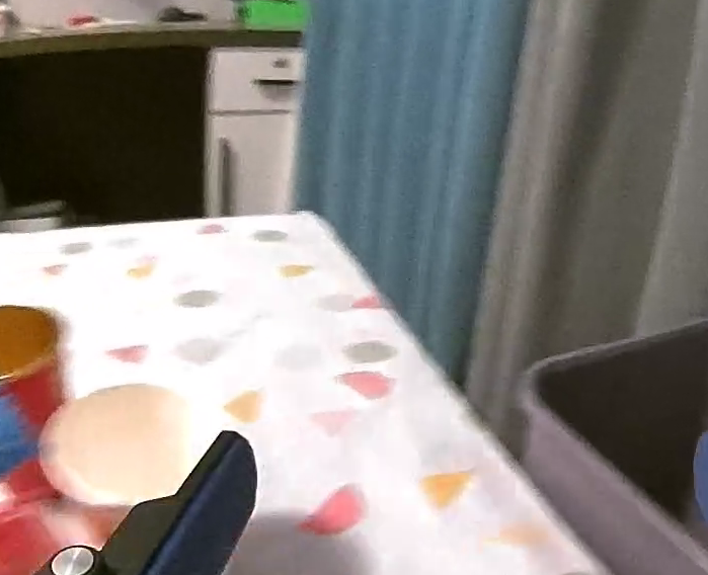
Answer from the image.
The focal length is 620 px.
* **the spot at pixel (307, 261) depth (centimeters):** 54
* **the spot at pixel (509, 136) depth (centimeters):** 53
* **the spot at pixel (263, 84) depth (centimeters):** 131
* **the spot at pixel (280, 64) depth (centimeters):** 130
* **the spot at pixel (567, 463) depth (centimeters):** 27
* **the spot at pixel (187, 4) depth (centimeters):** 168
